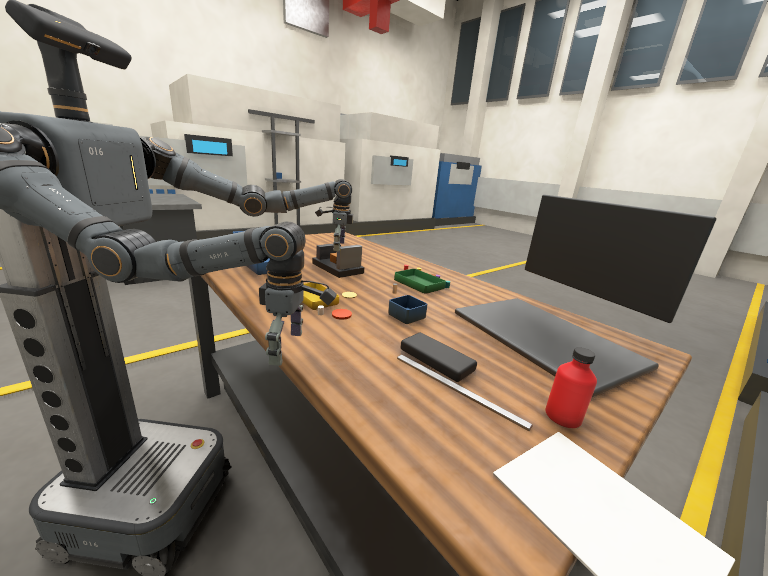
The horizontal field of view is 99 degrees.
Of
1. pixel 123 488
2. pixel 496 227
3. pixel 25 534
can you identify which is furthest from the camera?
pixel 496 227

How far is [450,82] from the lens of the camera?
351.43 inches

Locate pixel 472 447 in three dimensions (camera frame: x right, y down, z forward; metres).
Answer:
(0.151, 0.273, 0.561)

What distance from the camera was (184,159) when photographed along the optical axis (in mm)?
1025

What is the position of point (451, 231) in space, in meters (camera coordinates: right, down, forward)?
(1.543, -1.292, 7.502)

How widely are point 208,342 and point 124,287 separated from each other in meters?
2.153

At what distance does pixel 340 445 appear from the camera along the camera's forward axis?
1272 millimetres

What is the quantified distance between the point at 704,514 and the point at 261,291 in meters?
2.037

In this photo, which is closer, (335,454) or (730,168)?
(335,454)

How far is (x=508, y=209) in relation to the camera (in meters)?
8.106

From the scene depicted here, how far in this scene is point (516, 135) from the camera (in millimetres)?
7815

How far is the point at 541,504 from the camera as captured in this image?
1.535 ft

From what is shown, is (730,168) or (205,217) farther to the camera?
(730,168)

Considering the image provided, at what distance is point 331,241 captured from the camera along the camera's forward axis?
1900 millimetres

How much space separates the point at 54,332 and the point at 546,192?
26.957 feet

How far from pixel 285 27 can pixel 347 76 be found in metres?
1.498

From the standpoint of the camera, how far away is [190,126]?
4138 mm

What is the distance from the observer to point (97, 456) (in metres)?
1.065

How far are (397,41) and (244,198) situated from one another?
856.4cm

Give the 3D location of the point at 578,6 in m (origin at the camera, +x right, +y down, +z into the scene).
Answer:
(3.832, -5.546, 6.464)

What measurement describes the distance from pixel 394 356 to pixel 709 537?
1632mm

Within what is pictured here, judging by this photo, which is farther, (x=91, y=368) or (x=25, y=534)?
(x=25, y=534)

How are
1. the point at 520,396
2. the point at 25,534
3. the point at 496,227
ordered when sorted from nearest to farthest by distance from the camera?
the point at 520,396 < the point at 25,534 < the point at 496,227
